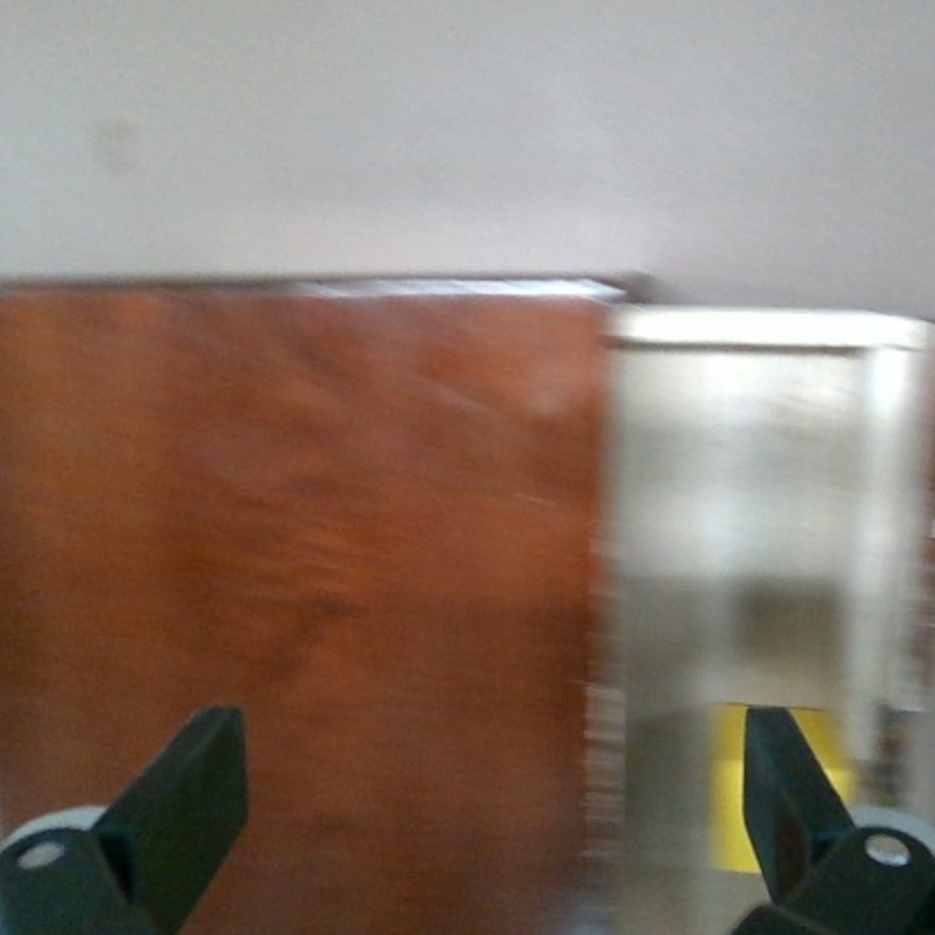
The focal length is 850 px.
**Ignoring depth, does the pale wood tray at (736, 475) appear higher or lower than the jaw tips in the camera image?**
Higher.

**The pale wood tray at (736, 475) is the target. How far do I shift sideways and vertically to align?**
0.095 m to the right; 0.017 m up.

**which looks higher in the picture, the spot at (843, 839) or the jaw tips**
The jaw tips.

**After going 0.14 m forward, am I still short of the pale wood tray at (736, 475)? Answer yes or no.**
Yes.

